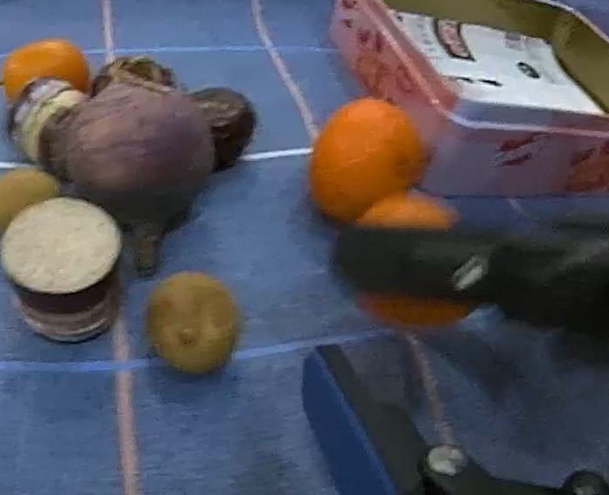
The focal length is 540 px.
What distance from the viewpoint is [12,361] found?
13.4 centimetres

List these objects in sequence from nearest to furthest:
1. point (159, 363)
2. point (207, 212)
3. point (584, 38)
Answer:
point (159, 363) → point (207, 212) → point (584, 38)

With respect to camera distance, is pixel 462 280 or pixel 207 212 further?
pixel 207 212

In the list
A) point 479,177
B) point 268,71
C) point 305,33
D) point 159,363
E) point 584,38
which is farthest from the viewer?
point 584,38

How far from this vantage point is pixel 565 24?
1.154ft

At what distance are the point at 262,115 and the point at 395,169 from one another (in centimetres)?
8.5

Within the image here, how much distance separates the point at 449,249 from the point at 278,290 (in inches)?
2.93

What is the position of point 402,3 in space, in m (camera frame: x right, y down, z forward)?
(0.071, -0.152, 0.319)

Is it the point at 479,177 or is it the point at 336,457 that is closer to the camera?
the point at 336,457

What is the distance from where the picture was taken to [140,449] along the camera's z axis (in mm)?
129

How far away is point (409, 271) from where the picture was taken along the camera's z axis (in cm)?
12.0

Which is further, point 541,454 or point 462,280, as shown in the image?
point 541,454

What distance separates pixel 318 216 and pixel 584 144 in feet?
0.455

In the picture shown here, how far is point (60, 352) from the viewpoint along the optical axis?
0.141 metres

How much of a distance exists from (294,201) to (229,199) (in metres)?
0.025

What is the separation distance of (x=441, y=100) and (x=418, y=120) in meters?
0.019

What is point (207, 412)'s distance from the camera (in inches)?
5.56

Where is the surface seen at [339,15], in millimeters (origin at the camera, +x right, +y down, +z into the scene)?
(26, -133, 294)

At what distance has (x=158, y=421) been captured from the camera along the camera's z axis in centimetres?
13.6

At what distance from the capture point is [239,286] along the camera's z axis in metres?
0.173

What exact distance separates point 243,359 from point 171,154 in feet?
0.212

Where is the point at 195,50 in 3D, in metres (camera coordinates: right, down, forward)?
(-0.055, -0.106, 0.271)

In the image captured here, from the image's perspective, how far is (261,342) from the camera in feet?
0.525
